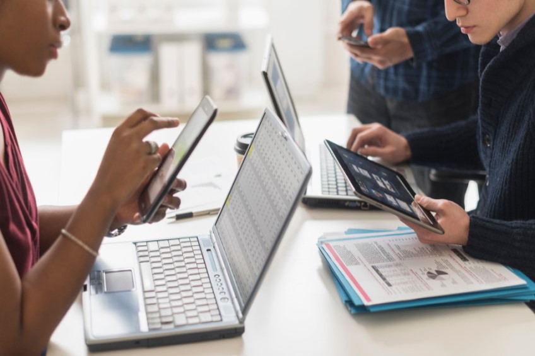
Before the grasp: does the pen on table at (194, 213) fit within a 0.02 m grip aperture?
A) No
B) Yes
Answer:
B)
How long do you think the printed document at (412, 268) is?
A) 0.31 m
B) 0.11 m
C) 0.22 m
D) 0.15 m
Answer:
A)
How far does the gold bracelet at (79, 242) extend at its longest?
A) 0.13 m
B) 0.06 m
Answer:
B)
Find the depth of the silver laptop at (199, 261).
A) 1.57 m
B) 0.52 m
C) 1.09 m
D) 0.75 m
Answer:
A)
